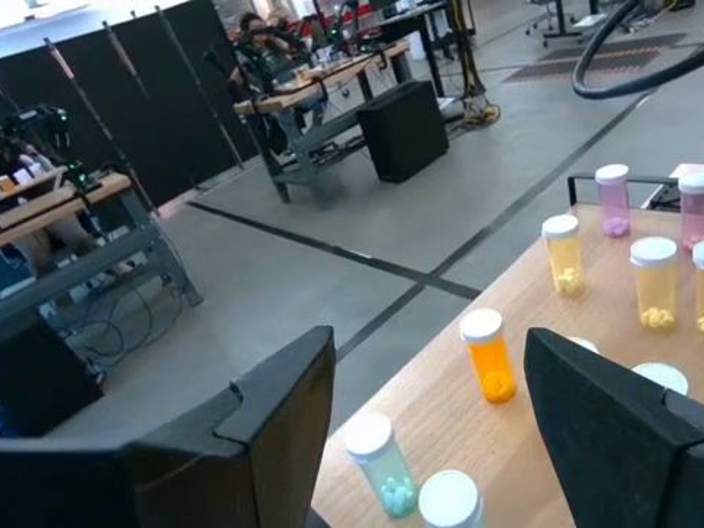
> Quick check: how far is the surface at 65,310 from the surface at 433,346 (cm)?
About 297.1 cm
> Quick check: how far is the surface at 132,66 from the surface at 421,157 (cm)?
About 270.7 cm
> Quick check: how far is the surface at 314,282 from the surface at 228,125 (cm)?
About 284.5 cm
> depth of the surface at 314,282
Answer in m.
About 2.597 m
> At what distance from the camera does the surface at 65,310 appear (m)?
About 2.818 m
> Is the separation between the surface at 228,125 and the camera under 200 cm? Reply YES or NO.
NO
